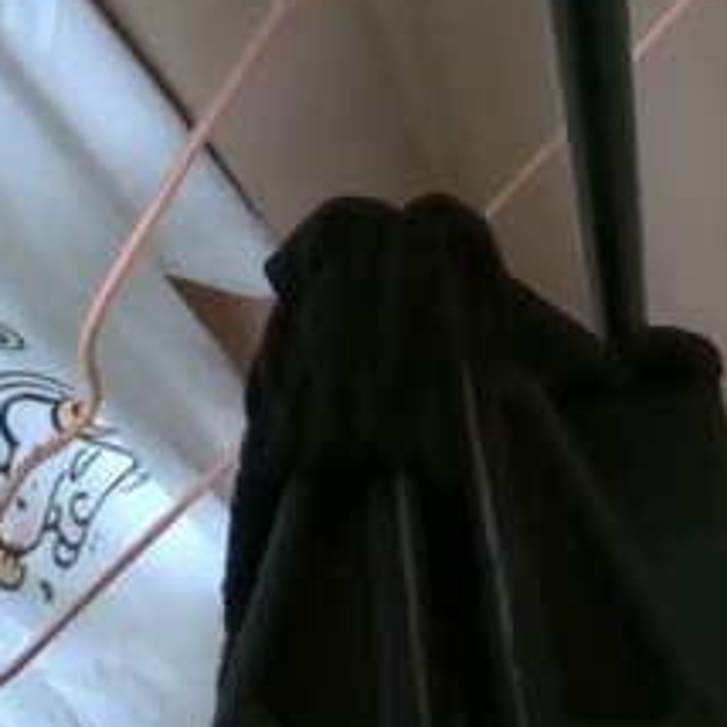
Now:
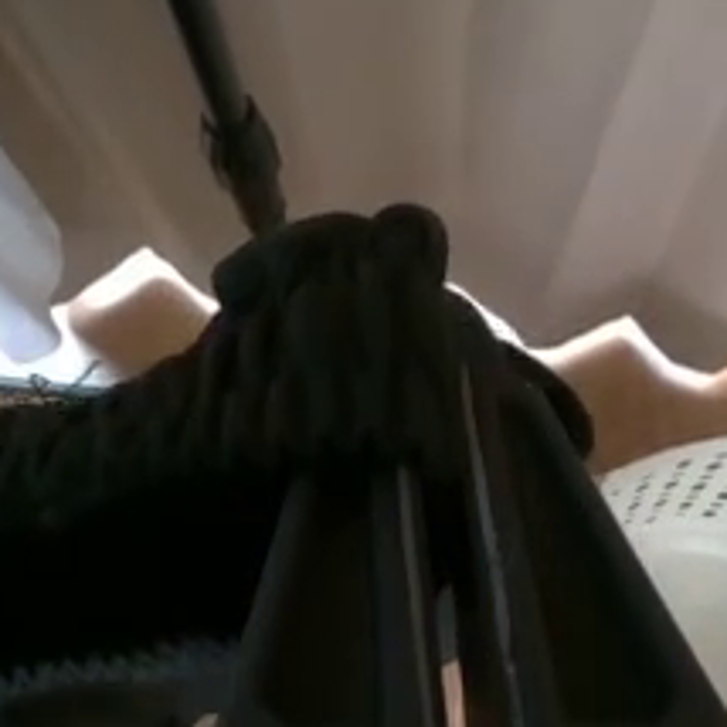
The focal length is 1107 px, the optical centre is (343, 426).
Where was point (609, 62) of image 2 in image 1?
out of view
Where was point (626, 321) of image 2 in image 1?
out of view
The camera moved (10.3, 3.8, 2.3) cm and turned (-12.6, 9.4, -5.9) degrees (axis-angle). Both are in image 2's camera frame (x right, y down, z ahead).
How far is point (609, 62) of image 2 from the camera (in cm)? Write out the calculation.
Match in image 1: out of view, so can't triangulate
Depth ≈ 75.3 cm
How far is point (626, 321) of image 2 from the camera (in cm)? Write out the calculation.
Match in image 1: out of view, so can't triangulate
Depth ≈ 135.0 cm
